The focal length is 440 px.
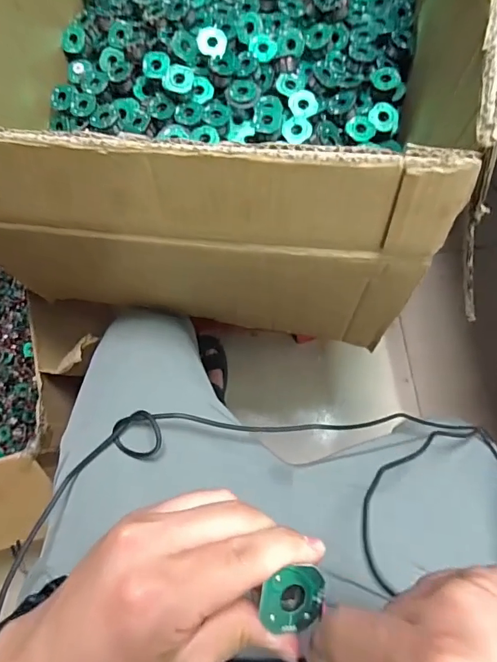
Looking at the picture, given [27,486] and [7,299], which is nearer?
[27,486]

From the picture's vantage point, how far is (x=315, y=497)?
46.2 cm

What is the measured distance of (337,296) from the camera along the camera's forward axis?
42.1 centimetres

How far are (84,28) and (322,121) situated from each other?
13.04 inches

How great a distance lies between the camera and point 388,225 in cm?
30.7

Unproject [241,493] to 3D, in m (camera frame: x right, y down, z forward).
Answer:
(-0.007, 0.164, 0.448)

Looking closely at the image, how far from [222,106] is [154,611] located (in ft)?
1.605

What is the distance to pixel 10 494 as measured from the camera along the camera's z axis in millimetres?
579

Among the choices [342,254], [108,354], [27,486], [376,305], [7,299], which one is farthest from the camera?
[7,299]

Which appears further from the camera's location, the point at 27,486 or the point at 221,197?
the point at 27,486

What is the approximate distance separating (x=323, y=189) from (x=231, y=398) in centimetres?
80.8

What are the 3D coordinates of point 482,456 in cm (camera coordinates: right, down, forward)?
(30.1, 16.2, 57.2)

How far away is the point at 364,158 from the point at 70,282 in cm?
35.5

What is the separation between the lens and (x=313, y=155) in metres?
0.277

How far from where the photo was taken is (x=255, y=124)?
1.550 feet

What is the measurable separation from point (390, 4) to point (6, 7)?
437 millimetres

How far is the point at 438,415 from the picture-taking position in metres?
1.001

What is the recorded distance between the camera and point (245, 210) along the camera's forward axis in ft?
1.025

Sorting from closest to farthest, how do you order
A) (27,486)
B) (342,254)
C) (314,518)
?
(342,254) → (314,518) → (27,486)

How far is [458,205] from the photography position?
0.286 m

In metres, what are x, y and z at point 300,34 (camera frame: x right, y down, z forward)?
(0.061, -0.346, 0.517)

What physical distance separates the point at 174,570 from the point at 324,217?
23.8 cm

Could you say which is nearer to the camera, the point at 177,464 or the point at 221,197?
the point at 221,197
